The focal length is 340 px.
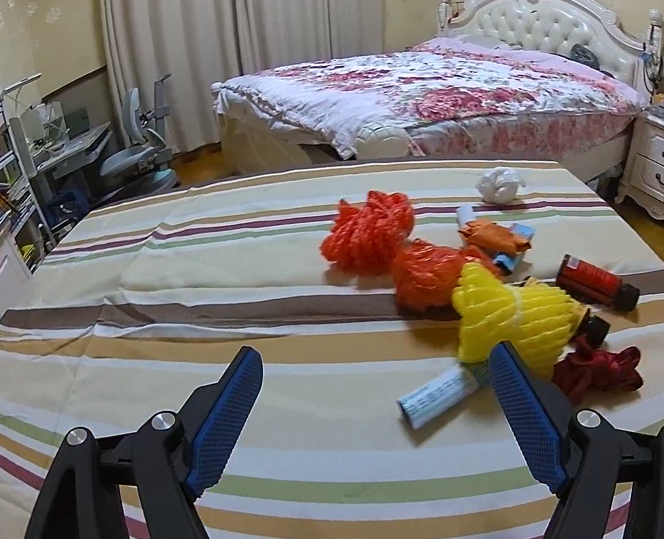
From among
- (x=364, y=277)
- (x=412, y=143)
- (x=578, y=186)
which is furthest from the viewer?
(x=412, y=143)

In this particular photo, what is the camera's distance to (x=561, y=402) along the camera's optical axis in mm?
70

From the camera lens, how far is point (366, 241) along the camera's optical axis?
0.802 ft

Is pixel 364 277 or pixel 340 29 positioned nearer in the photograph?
pixel 364 277

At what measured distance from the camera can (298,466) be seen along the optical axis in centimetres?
15.5

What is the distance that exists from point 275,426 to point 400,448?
0.070 metres

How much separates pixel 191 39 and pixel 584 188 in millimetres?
2765

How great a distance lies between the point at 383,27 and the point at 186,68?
6.143 feet

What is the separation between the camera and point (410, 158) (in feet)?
1.429

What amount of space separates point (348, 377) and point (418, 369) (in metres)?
0.042

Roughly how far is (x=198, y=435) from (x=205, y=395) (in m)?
0.015

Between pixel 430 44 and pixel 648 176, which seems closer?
pixel 648 176

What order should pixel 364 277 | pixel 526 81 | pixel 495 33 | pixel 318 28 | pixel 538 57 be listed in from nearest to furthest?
pixel 364 277 → pixel 526 81 → pixel 538 57 → pixel 495 33 → pixel 318 28

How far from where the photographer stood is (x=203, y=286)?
280 millimetres

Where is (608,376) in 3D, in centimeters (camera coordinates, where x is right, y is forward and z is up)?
(15.4, 13.8, -6.3)

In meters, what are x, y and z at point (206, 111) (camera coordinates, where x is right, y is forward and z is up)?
(-1.056, 2.431, 1.266)

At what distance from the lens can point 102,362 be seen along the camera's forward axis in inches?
8.76

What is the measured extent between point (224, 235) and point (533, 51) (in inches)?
85.26

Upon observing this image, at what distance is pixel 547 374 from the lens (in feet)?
0.494

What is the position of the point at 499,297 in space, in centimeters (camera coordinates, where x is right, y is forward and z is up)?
(8.3, 15.6, -1.5)

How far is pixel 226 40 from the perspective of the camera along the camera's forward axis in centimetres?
212.1

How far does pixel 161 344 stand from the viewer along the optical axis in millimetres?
232

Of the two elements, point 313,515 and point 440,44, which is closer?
point 313,515
